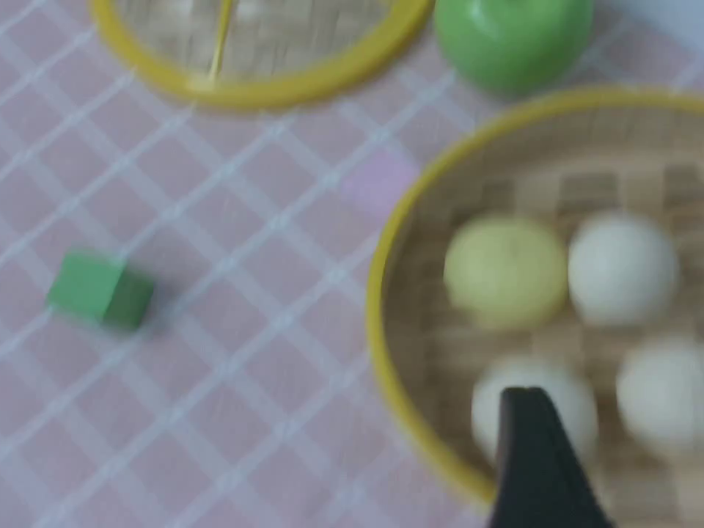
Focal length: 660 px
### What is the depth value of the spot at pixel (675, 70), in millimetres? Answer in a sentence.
Measured from the camera, the spot at pixel (675, 70) is 352 millimetres away.

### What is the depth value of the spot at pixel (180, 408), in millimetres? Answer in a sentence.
Measured from the camera, the spot at pixel (180, 408) is 338 millimetres away.

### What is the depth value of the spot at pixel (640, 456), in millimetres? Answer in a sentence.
Measured from the camera, the spot at pixel (640, 456) is 280 millimetres away.

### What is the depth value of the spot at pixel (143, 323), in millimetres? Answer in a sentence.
Measured from the camera, the spot at pixel (143, 323) is 353 millimetres away.

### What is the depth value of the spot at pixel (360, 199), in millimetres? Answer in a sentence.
Measured from the camera, the spot at pixel (360, 199) is 352 millimetres away.

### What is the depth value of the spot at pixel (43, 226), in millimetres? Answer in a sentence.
Measured from the camera, the spot at pixel (43, 226) is 379 millimetres away.

